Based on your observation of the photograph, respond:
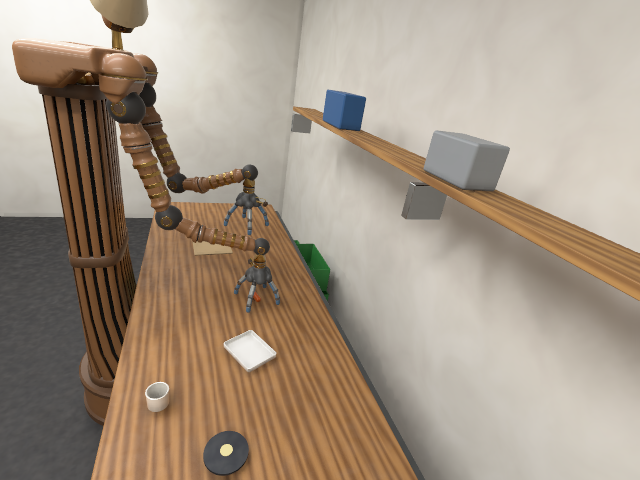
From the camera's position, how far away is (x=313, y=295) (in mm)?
1845

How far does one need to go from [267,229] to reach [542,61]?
181.8 cm

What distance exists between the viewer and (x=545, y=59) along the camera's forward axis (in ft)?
4.052

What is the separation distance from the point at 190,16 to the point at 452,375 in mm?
4054

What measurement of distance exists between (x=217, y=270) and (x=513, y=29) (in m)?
1.754

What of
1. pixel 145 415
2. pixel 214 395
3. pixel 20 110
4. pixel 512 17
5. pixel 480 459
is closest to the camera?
pixel 145 415

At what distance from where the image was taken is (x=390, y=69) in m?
2.199

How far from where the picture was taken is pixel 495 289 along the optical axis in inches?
57.08

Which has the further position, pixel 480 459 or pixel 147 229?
pixel 147 229

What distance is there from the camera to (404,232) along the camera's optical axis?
6.794 feet

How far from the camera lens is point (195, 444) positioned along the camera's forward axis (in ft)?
3.438

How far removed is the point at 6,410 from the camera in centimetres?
193.4

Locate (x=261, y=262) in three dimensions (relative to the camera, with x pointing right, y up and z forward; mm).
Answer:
(-273, -105, 1618)

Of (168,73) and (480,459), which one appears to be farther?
(168,73)

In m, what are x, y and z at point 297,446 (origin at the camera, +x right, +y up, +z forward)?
(-0.071, -0.649, 1.089)

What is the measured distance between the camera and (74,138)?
1349 mm

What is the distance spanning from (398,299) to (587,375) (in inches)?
43.07

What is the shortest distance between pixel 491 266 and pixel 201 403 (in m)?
1.247

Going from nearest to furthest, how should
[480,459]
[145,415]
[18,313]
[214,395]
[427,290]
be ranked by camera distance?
[145,415], [214,395], [480,459], [427,290], [18,313]

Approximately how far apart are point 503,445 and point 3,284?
12.131ft

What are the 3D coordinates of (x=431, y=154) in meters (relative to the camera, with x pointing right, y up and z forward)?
(0.378, 0.290, 1.174)

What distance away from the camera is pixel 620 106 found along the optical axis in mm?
1020

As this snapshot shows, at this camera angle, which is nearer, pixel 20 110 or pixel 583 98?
pixel 583 98
